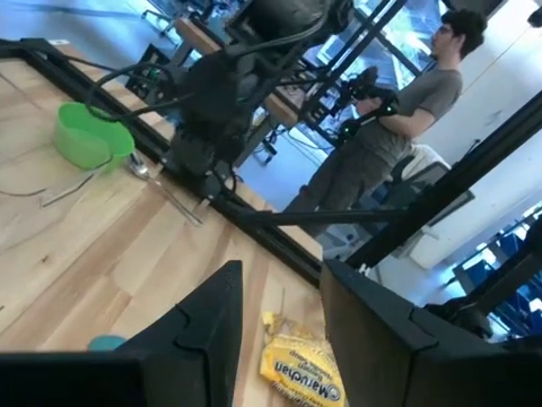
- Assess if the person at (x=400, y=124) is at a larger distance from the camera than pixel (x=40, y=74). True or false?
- true
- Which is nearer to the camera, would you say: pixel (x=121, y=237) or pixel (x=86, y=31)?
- pixel (x=121, y=237)
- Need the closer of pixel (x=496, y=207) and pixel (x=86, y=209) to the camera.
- pixel (x=86, y=209)
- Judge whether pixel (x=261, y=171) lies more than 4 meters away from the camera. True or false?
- false
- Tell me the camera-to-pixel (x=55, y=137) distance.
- about 0.52 meters
